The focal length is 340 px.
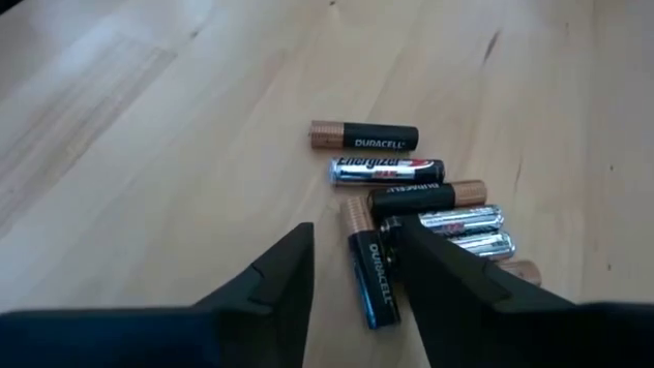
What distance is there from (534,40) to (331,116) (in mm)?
123

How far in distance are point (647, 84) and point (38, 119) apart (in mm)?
289

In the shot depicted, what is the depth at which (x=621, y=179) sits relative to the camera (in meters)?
0.14

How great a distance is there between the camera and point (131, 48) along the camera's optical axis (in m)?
0.16

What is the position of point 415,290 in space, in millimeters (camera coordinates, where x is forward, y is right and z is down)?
(90, 24, 29)

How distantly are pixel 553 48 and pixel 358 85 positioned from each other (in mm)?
111

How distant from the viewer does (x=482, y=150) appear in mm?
143

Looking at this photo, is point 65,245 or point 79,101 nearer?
point 65,245

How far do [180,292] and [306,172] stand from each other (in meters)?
0.06

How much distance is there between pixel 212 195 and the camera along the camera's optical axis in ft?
0.42

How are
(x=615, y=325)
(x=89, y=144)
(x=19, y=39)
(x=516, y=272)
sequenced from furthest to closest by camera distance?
1. (x=19, y=39)
2. (x=89, y=144)
3. (x=516, y=272)
4. (x=615, y=325)

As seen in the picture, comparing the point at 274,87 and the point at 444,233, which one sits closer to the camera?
the point at 444,233

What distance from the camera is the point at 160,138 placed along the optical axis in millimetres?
141

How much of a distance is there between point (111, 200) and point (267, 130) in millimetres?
67

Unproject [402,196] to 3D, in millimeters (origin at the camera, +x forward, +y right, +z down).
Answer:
(119, 27, 5)

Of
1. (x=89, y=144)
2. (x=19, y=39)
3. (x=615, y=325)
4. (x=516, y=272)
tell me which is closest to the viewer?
(x=615, y=325)

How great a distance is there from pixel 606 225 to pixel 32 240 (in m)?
0.22

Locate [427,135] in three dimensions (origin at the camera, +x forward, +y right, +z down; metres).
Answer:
(0.144, 0.044, -0.021)

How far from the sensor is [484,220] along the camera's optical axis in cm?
11.9

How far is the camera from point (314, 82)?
0.509ft

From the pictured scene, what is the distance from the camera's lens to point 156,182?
0.434 feet

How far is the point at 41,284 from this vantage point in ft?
0.37
